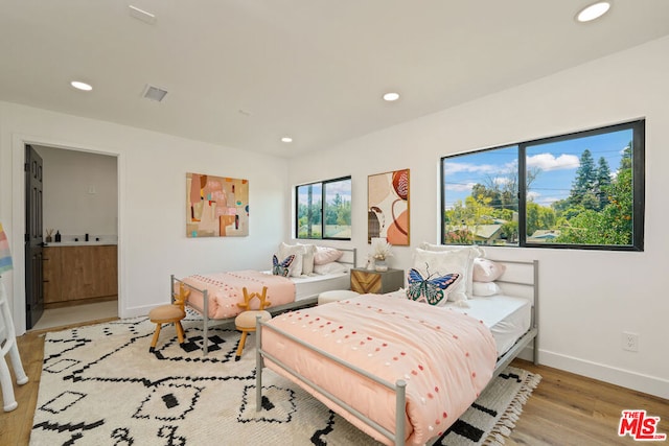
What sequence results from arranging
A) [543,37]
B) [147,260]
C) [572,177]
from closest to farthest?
[543,37] < [572,177] < [147,260]

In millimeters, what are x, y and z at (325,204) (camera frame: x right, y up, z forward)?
(-150, 317, 4973)

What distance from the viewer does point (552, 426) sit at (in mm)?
1838

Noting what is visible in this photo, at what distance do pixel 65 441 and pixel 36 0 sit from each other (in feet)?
8.50

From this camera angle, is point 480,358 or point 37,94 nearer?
point 480,358

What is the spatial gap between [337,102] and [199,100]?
4.82ft

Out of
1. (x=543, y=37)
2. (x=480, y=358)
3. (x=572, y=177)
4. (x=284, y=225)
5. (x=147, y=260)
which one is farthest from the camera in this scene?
(x=284, y=225)

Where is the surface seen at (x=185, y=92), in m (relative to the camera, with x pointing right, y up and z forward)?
(-1.48, 1.30, 2.94)

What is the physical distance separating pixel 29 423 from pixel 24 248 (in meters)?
2.44

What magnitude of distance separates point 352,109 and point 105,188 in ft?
16.0

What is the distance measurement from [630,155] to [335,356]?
9.05 feet

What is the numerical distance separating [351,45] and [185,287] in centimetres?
289

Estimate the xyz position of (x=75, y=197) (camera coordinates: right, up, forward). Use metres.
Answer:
(-4.50, 0.44, 5.13)

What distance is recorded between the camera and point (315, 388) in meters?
1.58

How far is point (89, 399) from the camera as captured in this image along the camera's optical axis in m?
2.08

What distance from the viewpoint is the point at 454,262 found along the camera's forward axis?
261 centimetres

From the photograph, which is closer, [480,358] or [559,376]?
[480,358]

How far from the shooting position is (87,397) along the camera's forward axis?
6.92 feet

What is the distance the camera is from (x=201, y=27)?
2.00 metres

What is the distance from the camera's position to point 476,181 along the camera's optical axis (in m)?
3.22

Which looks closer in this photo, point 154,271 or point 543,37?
point 543,37

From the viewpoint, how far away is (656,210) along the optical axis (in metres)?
2.15

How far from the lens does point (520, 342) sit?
237 cm
